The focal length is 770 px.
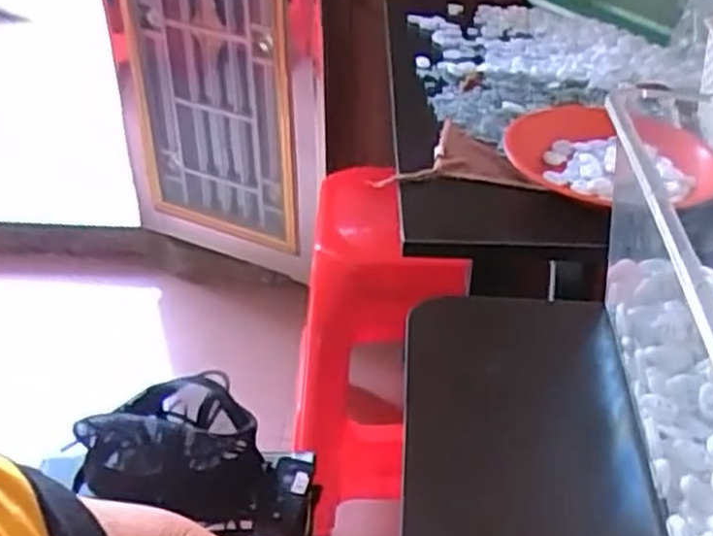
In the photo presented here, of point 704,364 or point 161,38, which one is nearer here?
point 704,364

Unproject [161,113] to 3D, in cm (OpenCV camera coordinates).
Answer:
(-38.3, -30.9, 165.8)

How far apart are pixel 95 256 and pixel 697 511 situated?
1720 millimetres

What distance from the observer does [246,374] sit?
1.85 metres

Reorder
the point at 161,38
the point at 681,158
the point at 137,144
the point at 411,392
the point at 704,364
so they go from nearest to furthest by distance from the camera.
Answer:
the point at 704,364 → the point at 411,392 → the point at 681,158 → the point at 161,38 → the point at 137,144

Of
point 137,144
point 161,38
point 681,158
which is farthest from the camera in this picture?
point 137,144

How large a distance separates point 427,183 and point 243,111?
965mm

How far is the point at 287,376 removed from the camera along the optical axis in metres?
1.79

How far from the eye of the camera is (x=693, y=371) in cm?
41.7

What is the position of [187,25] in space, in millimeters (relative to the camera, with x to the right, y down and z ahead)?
(-289, -425, 1452)

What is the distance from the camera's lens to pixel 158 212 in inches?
71.51

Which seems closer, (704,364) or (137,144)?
(704,364)

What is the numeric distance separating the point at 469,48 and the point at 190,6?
2.094ft

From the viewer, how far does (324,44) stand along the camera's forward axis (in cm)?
147.1

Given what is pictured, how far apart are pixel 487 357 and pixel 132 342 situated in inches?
63.41

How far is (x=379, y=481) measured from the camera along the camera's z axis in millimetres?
1167

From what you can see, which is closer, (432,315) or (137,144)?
(432,315)

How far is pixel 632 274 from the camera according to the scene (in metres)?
0.49

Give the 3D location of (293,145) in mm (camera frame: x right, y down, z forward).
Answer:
(-118, -240, 1574)

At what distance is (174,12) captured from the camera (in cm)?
146.0

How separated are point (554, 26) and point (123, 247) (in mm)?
1168

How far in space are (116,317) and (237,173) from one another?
534mm

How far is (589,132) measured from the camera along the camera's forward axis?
0.71m
